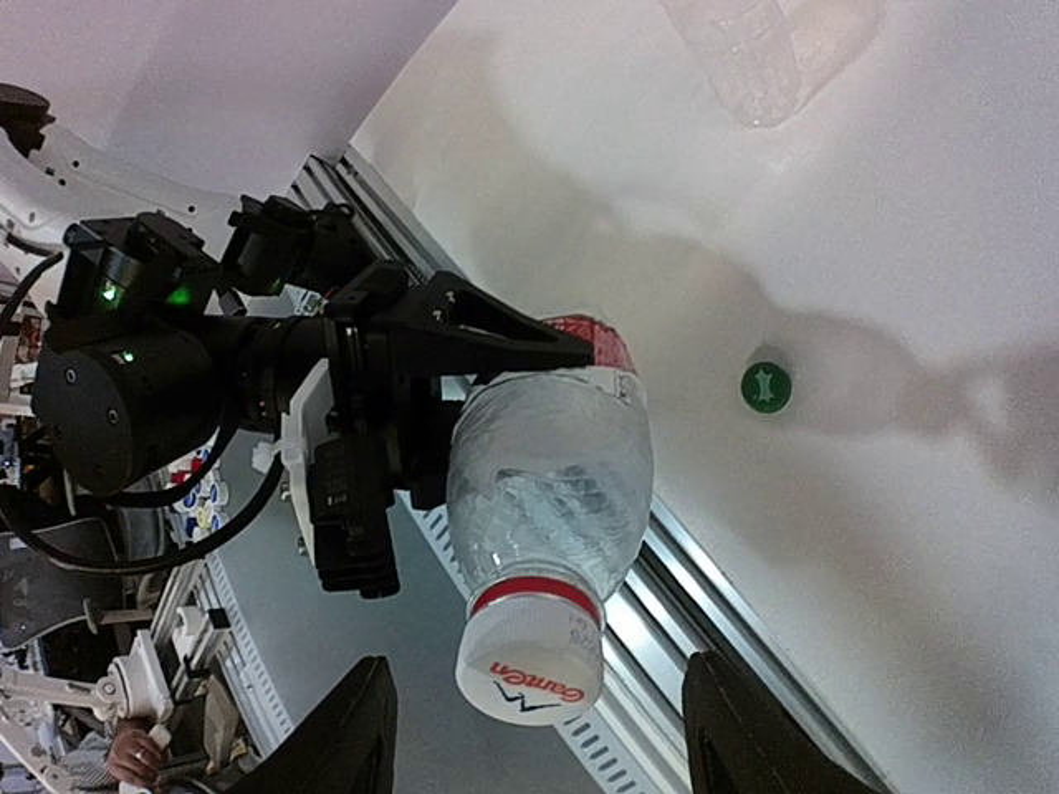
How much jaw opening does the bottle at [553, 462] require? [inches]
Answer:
2.4
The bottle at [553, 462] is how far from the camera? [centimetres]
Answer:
17.0
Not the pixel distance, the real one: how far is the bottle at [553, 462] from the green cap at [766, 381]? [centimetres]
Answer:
19.2
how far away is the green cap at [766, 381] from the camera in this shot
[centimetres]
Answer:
30.9
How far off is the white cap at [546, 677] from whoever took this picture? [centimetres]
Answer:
9.3
